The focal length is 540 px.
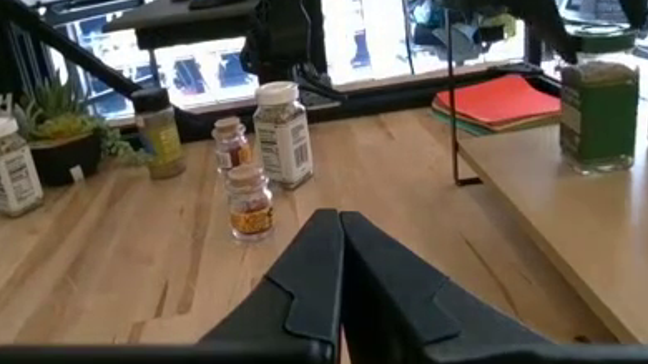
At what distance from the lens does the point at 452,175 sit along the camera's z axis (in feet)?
1.840

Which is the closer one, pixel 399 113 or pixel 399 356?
pixel 399 356

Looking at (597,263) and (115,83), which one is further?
(115,83)

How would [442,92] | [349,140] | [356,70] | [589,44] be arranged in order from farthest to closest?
1. [356,70]
2. [442,92]
3. [349,140]
4. [589,44]

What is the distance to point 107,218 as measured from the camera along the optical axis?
0.564 m

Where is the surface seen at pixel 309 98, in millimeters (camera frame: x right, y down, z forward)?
(-21, -122, 781)

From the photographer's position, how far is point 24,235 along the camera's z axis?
55.0 centimetres

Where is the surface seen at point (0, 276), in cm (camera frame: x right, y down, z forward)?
(-29.5, 8.7, 47.9)

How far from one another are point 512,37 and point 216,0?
1.480 feet

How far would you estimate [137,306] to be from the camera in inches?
16.41

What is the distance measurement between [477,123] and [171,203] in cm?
36.8

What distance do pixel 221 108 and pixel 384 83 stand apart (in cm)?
24.9

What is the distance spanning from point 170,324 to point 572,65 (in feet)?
1.165

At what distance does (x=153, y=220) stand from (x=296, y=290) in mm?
506

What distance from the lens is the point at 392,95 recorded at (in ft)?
2.558

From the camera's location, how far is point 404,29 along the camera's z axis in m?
0.806

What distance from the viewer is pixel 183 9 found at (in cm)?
67.7

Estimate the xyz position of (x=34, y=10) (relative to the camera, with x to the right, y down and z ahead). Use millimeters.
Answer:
(-381, -224, 669)

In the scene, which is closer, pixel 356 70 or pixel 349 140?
pixel 349 140

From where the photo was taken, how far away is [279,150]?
55.5 cm

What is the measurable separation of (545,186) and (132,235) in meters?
0.374

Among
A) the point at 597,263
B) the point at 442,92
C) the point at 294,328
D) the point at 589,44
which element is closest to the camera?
the point at 294,328

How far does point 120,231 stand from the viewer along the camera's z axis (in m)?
0.533
